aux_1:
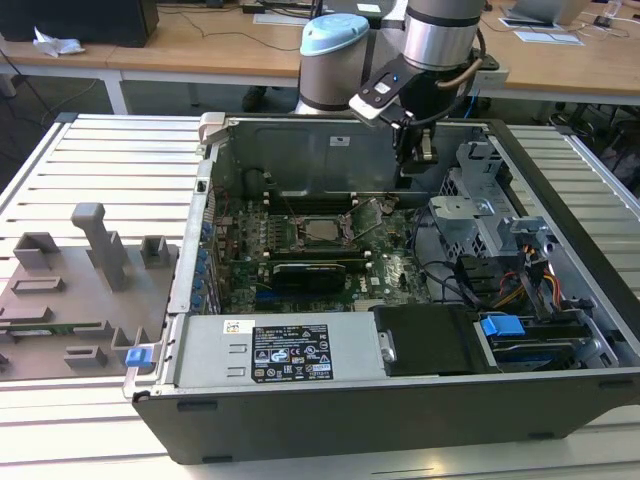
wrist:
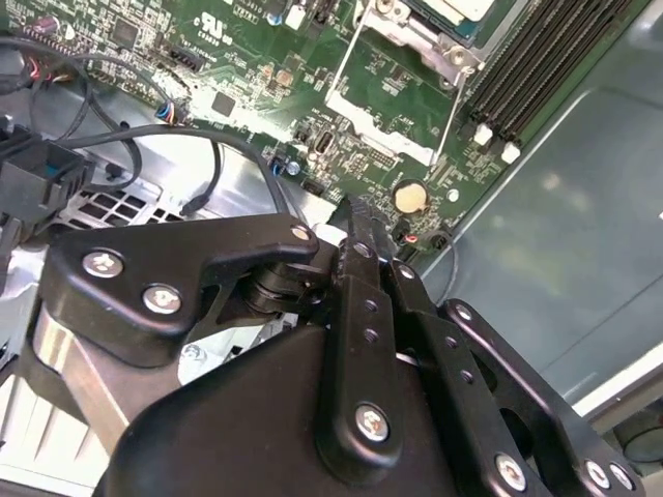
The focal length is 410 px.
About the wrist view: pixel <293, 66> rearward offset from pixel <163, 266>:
143 mm
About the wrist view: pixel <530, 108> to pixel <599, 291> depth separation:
67 mm
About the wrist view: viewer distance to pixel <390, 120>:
234 mm
